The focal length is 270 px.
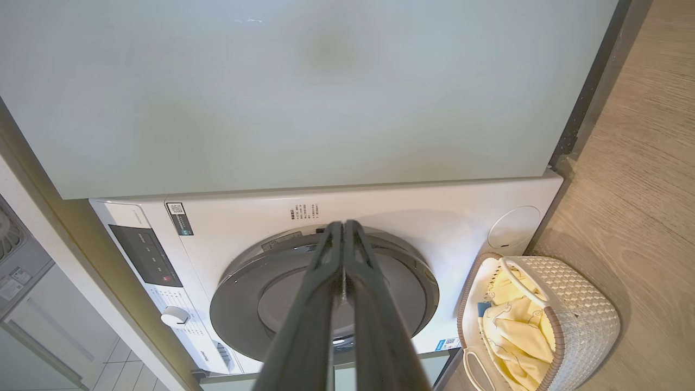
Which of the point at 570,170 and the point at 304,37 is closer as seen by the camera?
the point at 304,37

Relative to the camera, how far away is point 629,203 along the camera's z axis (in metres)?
0.393

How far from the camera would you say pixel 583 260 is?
47.0cm

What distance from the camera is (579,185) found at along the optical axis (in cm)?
47.8

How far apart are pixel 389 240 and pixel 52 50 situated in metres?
0.507

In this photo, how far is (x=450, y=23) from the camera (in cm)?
31.6

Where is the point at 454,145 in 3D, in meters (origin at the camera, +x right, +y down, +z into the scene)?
(0.166, -0.076, 0.407)

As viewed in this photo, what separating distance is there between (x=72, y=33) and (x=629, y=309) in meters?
0.828

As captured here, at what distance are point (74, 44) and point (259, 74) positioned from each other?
0.658 feet

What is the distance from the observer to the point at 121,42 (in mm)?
280

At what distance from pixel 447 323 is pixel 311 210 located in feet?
1.729

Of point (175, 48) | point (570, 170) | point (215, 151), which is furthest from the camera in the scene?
point (570, 170)

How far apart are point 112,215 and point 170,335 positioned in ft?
1.245

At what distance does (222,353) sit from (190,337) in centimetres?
9.6

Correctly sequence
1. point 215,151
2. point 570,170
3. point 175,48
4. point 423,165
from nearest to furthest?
1. point 175,48
2. point 215,151
3. point 423,165
4. point 570,170

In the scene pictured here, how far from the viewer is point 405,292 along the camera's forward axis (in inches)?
21.40

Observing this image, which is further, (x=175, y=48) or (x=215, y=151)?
(x=215, y=151)

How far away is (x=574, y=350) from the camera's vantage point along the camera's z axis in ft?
1.210

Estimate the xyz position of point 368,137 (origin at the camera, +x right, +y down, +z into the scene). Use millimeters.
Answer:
(32, -83, 380)

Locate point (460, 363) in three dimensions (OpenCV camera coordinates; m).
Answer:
(0.413, 0.607, 0.950)

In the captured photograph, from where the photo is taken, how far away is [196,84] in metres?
0.314

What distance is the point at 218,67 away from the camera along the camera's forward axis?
12.14 inches

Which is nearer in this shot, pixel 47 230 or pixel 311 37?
pixel 311 37
